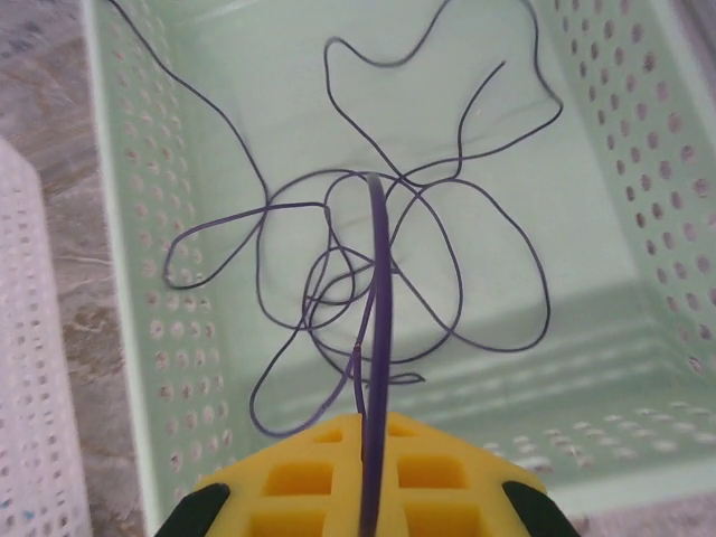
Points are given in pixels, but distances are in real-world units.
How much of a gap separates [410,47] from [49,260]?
0.27m

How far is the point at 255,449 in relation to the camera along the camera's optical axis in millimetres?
249

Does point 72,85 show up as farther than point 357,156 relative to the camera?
Yes

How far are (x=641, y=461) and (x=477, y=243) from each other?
0.13 meters

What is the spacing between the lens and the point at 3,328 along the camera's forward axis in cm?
28.1

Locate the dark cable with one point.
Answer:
[377, 280]

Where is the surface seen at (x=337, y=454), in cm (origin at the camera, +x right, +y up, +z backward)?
(-0.4, -3.1, -7.3)

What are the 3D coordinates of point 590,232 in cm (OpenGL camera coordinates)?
(12.7, 2.0, -23.9)

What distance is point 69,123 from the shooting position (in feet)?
1.01

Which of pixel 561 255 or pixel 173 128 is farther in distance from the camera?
pixel 173 128

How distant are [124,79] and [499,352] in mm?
252

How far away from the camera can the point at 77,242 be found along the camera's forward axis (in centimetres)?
29.2

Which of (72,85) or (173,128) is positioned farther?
(72,85)

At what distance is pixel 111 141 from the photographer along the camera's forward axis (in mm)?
208

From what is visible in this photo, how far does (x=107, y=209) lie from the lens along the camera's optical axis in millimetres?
198

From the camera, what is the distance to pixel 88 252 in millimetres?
289

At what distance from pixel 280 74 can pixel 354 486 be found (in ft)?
0.91

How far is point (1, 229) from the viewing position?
29.4 centimetres
